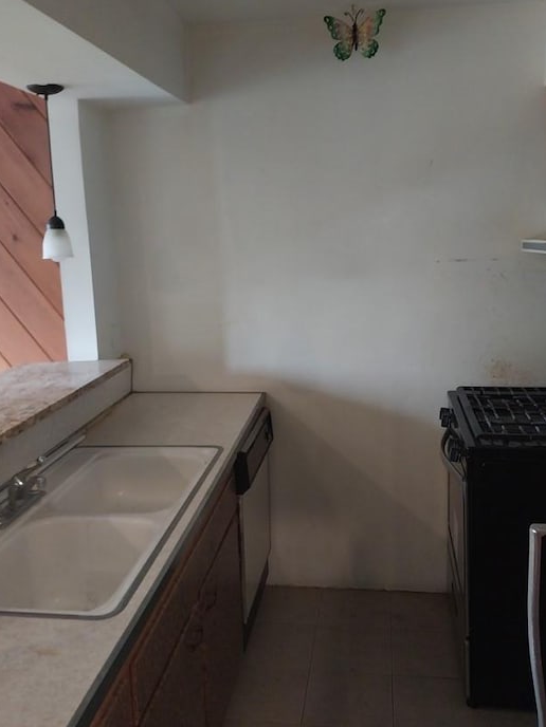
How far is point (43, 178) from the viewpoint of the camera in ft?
8.67

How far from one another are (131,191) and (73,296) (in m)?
0.50

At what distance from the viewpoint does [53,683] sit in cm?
118

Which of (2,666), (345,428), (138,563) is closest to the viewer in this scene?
(2,666)

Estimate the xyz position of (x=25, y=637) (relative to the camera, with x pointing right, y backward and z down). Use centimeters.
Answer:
(-46, -131, 51)

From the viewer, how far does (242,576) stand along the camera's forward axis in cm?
240

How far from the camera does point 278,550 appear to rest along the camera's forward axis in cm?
309

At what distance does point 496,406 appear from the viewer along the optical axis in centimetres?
252

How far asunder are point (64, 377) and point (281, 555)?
4.15 feet

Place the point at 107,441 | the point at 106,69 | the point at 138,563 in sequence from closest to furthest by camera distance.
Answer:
the point at 138,563 → the point at 106,69 → the point at 107,441

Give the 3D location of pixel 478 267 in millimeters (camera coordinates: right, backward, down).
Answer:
(802, -2708, -374)

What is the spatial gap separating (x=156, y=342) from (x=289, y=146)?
987mm

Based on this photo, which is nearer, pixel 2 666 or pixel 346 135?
pixel 2 666

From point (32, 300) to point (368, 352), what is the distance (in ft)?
4.49

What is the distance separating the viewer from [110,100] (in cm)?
259

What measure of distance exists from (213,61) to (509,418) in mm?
1746

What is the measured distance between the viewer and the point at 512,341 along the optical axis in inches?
108

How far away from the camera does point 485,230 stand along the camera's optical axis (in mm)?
2680

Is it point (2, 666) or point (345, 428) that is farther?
point (345, 428)

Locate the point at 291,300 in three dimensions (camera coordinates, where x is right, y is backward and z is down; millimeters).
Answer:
(76, -2844, -259)

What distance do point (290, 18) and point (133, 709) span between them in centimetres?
236

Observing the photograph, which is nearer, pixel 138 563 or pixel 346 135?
pixel 138 563

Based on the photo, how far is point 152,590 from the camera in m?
1.44
